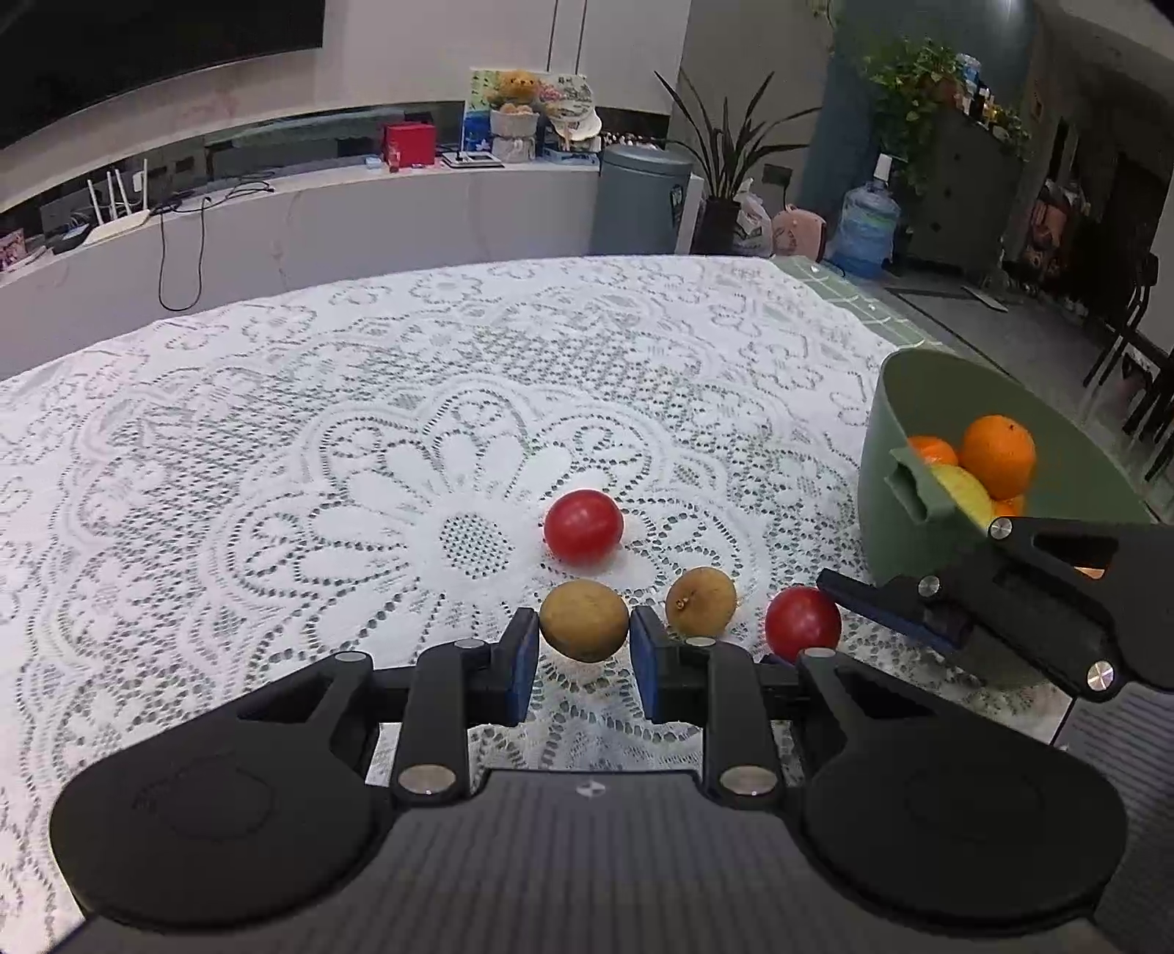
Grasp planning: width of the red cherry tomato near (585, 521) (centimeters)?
around 3.2 cm

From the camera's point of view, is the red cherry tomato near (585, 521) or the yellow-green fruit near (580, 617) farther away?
the red cherry tomato

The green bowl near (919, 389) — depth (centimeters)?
around 26.0 cm

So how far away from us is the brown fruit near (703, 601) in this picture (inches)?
around 7.7 in

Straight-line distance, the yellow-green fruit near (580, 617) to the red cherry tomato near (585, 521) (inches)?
around 2.8 in

